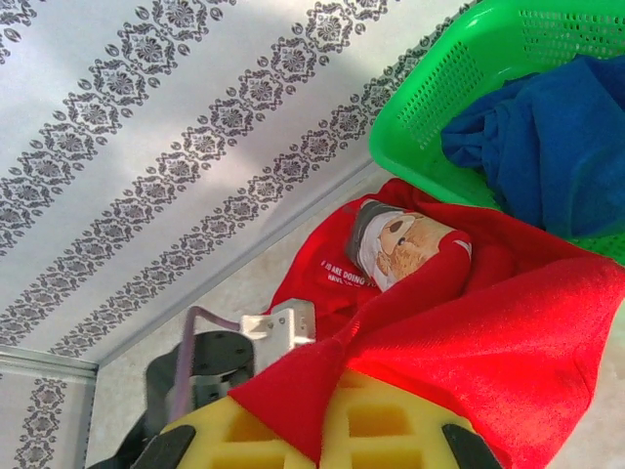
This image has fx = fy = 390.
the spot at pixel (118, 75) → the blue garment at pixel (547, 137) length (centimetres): 49.0
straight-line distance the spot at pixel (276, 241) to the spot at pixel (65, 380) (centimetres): 65.9
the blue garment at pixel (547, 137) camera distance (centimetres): 36.3
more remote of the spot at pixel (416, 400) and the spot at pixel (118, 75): spot at pixel (118, 75)
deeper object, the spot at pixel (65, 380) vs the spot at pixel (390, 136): spot at pixel (65, 380)
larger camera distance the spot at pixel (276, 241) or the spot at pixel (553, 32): spot at pixel (276, 241)
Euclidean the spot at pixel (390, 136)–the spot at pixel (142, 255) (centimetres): 49.8
